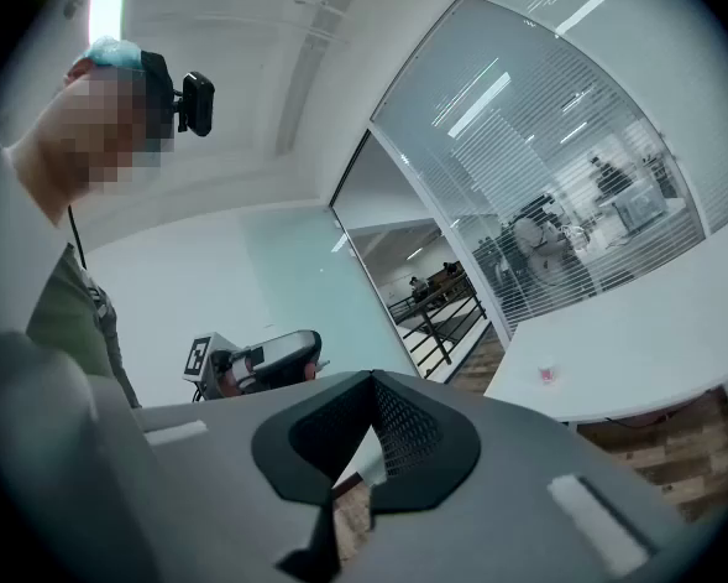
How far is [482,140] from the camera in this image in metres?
0.614

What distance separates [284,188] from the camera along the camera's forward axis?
176.1 centimetres

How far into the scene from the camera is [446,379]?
1.913 meters

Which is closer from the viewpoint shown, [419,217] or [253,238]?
[253,238]

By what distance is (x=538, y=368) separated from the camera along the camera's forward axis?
42.1 centimetres

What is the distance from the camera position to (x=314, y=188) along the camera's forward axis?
186.0 centimetres

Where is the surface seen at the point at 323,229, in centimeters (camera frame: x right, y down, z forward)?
(-38.5, -57.4, 167.5)

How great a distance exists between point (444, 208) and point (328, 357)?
122.9 cm

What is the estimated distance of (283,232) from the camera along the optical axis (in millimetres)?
1479

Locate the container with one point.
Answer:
(546,375)

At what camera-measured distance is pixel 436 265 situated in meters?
5.121

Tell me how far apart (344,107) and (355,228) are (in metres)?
1.214

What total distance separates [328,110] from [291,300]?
5.556 ft

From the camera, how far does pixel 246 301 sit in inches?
46.39

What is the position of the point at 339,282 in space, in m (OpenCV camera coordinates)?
(-0.209, -0.072, 1.565)

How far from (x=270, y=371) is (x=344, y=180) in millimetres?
1720

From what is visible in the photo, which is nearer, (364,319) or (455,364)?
(364,319)
